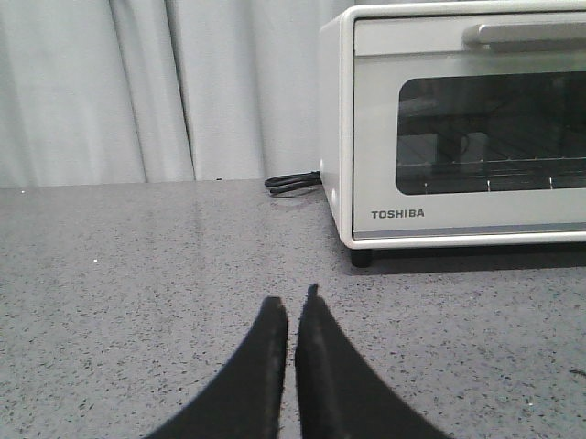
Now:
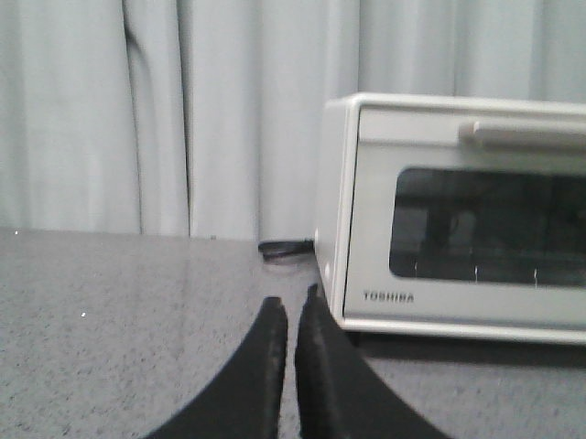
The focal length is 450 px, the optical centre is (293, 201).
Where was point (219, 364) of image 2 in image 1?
[234, 294]
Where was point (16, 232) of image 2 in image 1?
[22, 191]
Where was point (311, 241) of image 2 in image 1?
[317, 172]
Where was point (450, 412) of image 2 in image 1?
[465, 320]
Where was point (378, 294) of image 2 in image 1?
[387, 213]
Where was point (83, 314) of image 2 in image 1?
[95, 260]
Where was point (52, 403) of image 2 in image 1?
[74, 342]
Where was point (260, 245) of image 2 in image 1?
[266, 181]
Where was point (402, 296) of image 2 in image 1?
[412, 212]
